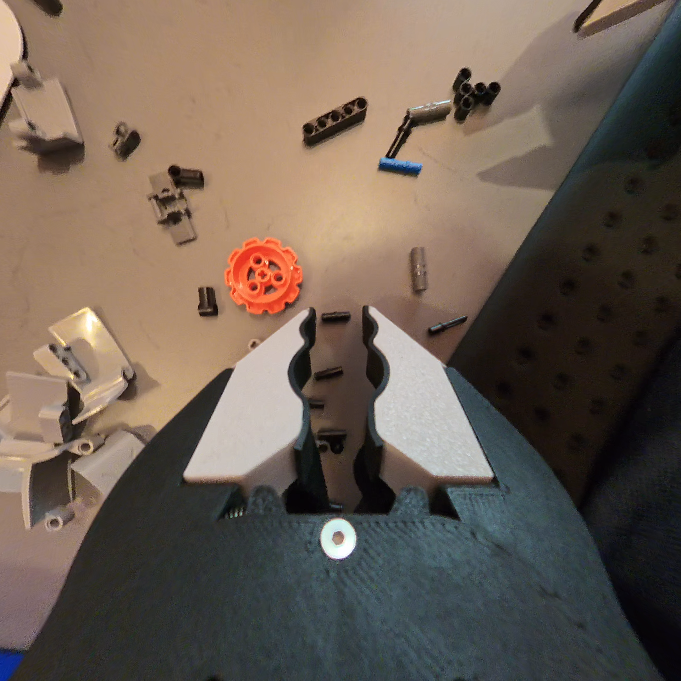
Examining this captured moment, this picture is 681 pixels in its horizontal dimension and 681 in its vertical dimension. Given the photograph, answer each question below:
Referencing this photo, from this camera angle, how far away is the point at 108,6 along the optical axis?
6.05 inches

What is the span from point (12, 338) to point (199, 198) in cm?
12.4

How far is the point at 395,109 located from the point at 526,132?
78 millimetres

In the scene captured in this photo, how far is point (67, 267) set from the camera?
0.505 ft

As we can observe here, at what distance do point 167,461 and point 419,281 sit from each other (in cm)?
13.9

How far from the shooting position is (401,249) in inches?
6.48

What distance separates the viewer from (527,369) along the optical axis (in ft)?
0.489

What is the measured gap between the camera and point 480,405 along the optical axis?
8.0 centimetres

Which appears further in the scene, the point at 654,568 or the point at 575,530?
the point at 654,568

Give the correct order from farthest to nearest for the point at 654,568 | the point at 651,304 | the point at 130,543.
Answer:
the point at 651,304, the point at 654,568, the point at 130,543

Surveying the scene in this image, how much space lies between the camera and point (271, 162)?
0.525ft

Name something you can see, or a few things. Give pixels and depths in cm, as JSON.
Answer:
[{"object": "orange toothed wheel", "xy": [263, 275], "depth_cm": 15.4}, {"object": "blue pin", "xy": [399, 166], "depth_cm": 15.9}, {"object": "black five-hole beam", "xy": [334, 121], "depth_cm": 15.9}, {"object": "table", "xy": [258, 73], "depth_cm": 15.9}, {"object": "grey sleeve", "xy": [418, 269], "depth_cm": 15.9}, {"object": "thin black axle pin", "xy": [447, 325], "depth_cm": 16.1}]

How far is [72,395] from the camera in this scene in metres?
0.153

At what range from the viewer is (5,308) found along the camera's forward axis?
152 millimetres

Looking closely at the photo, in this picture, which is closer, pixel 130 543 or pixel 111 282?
pixel 130 543

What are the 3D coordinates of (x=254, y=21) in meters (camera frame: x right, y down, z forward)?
(-0.048, -0.177, 0.158)

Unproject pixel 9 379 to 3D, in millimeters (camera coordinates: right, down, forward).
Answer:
(-157, 19, 136)

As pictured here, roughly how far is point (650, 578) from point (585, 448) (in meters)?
0.052
